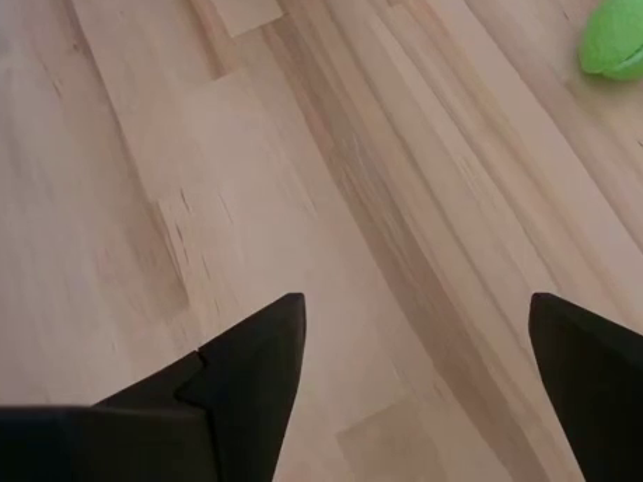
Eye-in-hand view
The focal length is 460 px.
<question>How far should I advance the hand so its fingertips are level with the light green ball seen at <632, 28>?
[A] 20.0 cm
[B] 37.1 cm
[C] 10.8 cm</question>
<answer>[A] 20.0 cm</answer>
<question>Align with the light green ball seen at <632, 28>: left or right?
[A] right
[B] left</question>
<answer>[A] right</answer>
<question>Estimate the vertical offset, in the gripper frame, from the end-effector axis to the light green ball seen at <632, 28>.
[A] up: 7.6 cm
[B] down: 7.6 cm</question>
<answer>[A] up: 7.6 cm</answer>
